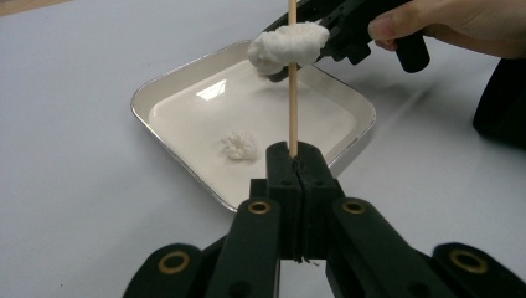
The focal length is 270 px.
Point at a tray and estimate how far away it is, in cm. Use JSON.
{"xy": [211, 99], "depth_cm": 23.2}
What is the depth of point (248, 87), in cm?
24.6
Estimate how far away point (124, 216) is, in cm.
16.2
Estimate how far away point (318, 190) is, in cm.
7.7
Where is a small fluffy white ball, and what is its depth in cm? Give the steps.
Pixel: (238, 140)
Endpoints: (225, 145), (256, 145)
Apparent size = 256 − 225 = 31 px
True size ≈ 2.2 cm
Distance = focal length × true size / apparent size = 270 × 2.2 / 31 = 19.2 cm
